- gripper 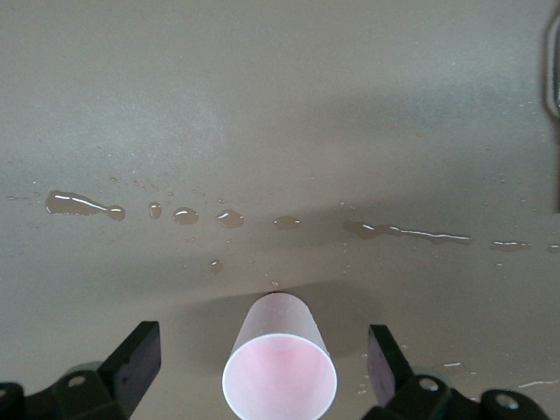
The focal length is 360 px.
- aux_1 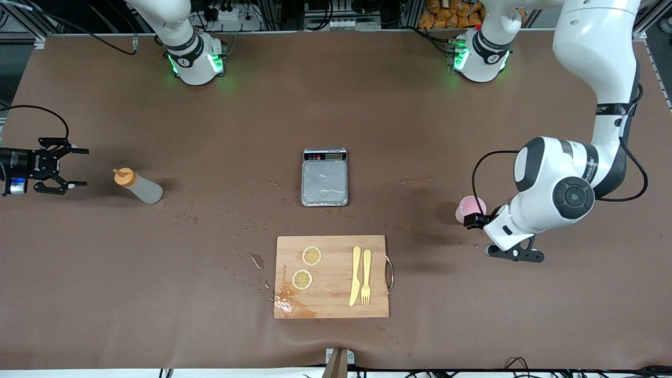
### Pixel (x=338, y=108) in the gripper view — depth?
around 27.6 centimetres

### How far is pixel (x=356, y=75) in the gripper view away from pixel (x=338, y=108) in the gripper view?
around 2.8 centimetres

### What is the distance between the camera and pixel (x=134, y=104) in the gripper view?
around 27.4 centimetres

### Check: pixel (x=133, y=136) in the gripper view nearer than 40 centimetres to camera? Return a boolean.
true

